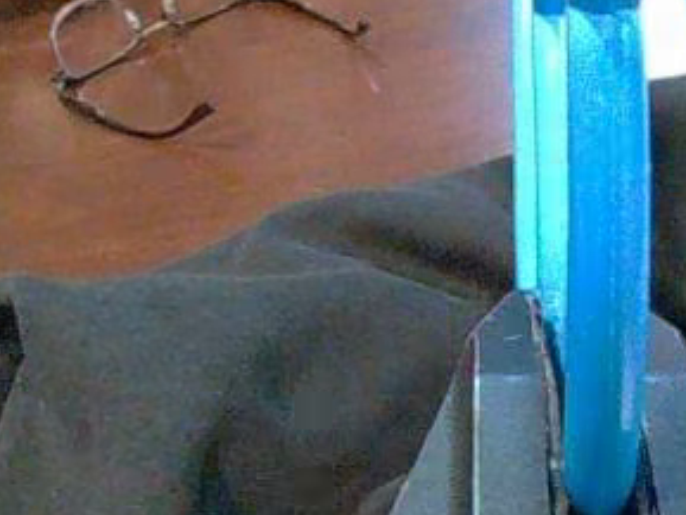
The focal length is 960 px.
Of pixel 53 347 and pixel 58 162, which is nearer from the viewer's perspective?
pixel 53 347

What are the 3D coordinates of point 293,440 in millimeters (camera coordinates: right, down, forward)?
(-11, 40, 220)

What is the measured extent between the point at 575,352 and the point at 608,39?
22 mm

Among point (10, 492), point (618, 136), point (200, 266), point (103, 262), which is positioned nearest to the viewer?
point (618, 136)

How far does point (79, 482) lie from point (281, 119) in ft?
0.891

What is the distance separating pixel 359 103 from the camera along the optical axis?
45.0 cm

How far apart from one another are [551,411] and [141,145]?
1.322ft

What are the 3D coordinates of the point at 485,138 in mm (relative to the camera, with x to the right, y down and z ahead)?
(60, -51, 403)

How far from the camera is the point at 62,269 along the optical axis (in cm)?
40.0

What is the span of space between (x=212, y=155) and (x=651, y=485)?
382 mm

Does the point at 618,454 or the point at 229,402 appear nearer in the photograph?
the point at 618,454

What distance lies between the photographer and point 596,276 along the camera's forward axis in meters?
0.066

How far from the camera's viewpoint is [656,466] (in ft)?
0.242

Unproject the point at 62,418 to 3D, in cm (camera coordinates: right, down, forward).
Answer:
(-5.7, 3.3, 21.2)

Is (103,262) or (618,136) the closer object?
(618,136)

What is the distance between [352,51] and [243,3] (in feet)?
0.345

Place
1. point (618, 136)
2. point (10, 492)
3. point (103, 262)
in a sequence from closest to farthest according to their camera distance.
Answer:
point (618, 136) → point (10, 492) → point (103, 262)

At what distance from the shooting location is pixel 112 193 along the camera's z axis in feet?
1.424

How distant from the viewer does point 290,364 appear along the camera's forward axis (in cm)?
22.6

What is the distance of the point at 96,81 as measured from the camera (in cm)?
52.3

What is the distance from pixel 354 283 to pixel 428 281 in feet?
0.094

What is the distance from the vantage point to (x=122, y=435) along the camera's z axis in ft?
0.674

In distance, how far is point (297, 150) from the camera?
42.9cm
